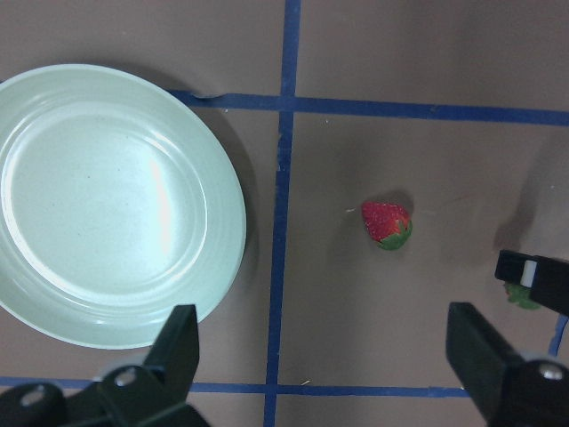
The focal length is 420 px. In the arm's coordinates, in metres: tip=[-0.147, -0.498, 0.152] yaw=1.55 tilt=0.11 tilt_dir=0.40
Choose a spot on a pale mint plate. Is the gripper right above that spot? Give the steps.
Pale mint plate: at (123, 221)
Spot straight below the gripper: (302, 204)
Gap right in the picture ≈ -0.127 m
Gap up in the picture ≈ -0.007 m
Picture right, in the arm's axes = (cos(yaw), sin(yaw)) = (cos(1.55), sin(1.55)) = (0.021, 1.000)
Picture up, in the arm's axes = (-sin(yaw), cos(yaw)) = (-1.000, 0.021)
Move = gap right × picture right + gap up × picture up = -0.127 × (0.021, 1.000) + (-0.007) × (-1.000, 0.021) = (0.004, -0.127) m
New position = tip + move = (-0.147, -0.498) + (0.004, -0.127) = (-0.143, -0.625) m
Distance to move = √(0.004² + (-0.127)²) = 0.127 m
Lined up (within 0.02 m)? 0.127 ≥ 0.02, so no
